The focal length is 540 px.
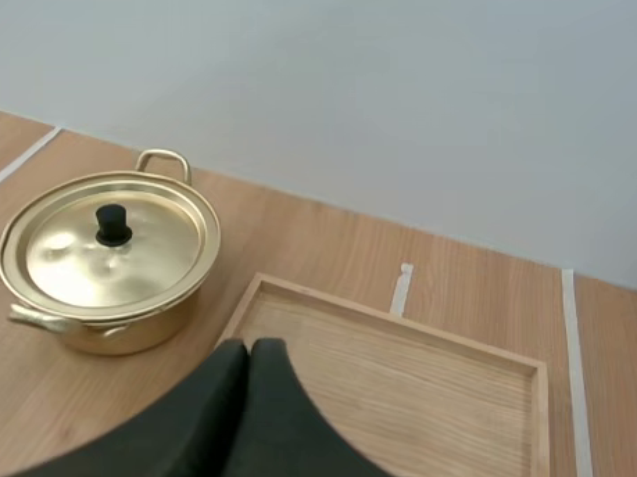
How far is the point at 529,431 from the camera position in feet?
1.379

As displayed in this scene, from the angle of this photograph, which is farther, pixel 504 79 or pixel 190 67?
pixel 190 67

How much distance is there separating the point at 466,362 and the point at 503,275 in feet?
0.431

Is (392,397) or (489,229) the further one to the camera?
(489,229)

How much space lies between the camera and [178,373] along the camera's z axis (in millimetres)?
433

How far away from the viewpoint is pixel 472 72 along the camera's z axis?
18.15 inches

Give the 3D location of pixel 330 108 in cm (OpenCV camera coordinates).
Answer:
(1.2, -12.8, 52.7)

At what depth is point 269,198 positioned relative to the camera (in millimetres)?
601

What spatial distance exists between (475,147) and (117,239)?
1.079ft

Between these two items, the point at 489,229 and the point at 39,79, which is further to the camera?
the point at 39,79

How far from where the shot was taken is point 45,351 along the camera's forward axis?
43.2 cm

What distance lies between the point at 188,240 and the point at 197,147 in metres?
0.199

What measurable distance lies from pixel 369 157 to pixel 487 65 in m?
0.148

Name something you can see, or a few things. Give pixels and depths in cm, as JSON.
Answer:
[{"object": "gold pot", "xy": [117, 326], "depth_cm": 38.5}, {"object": "empty wooden tray", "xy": [421, 412], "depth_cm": 42.3}, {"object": "small black knob", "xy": [113, 222], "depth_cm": 40.8}]

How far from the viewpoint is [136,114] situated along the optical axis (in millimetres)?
605

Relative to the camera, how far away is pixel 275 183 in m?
0.610

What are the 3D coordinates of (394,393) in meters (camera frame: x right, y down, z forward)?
(0.060, 0.122, 0.433)

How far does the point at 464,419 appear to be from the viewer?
16.62 inches
